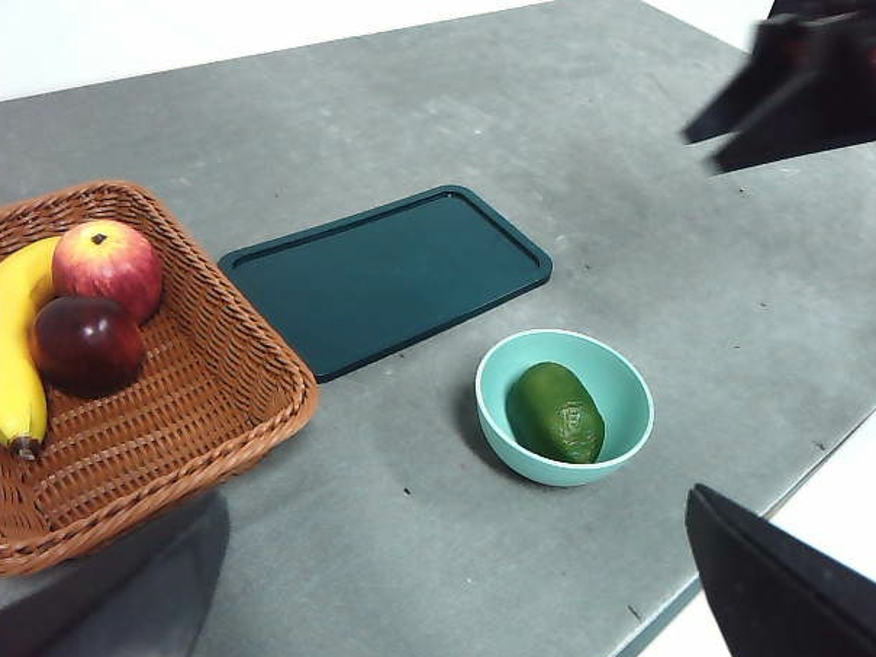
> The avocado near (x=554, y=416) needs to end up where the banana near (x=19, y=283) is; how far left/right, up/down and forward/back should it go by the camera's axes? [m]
Left by 0.358 m, up by 0.089 m and forward by 0.006 m.
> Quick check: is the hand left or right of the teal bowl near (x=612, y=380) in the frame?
Left.
